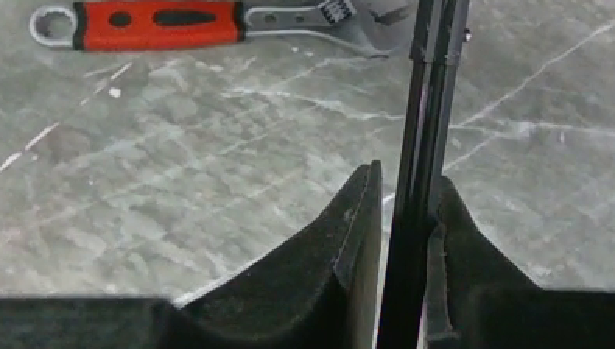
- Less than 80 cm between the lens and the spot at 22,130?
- Yes.
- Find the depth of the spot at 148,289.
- In this image, the depth of the spot at 148,289 is roughly 43.1 cm.
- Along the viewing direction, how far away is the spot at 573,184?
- The camera is separated from the spot at 573,184 by 47.4 cm.
